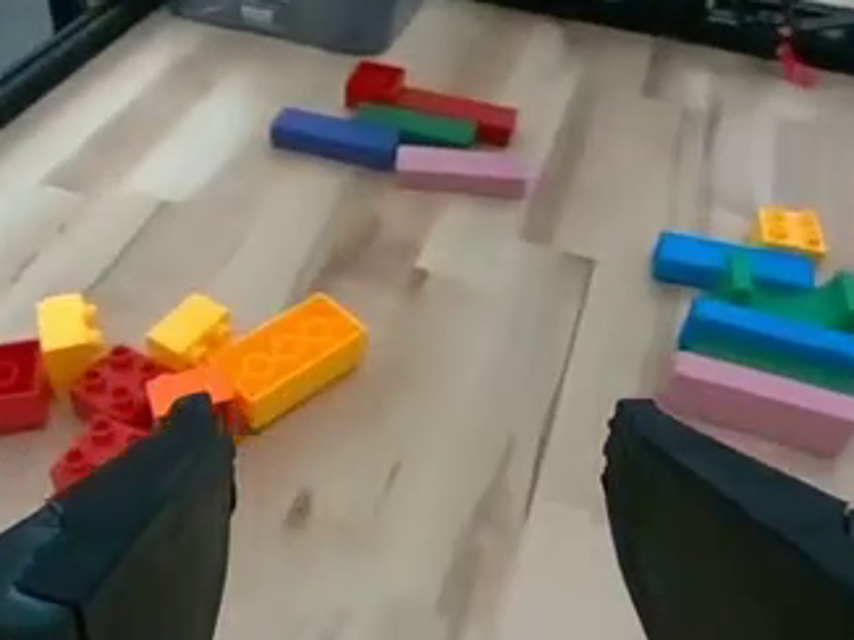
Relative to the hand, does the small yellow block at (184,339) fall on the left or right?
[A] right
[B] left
B

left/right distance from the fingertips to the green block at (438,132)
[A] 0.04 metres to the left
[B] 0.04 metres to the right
B

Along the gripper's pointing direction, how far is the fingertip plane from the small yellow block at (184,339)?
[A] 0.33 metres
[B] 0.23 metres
B

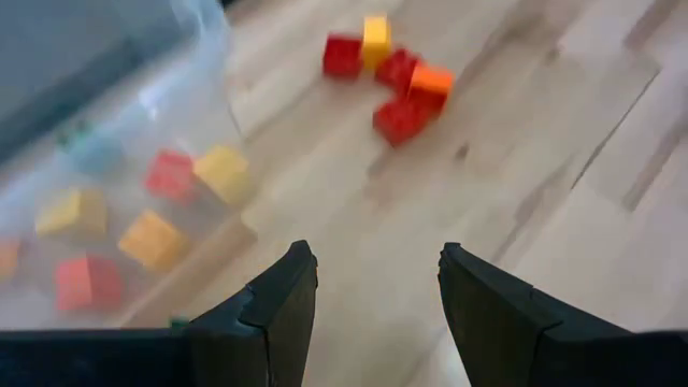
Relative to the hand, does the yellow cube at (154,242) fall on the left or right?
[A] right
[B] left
B

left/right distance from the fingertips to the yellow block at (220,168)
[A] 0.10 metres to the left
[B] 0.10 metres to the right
A

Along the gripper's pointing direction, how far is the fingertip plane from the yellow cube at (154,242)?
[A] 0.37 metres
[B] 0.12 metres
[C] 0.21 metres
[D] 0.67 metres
B

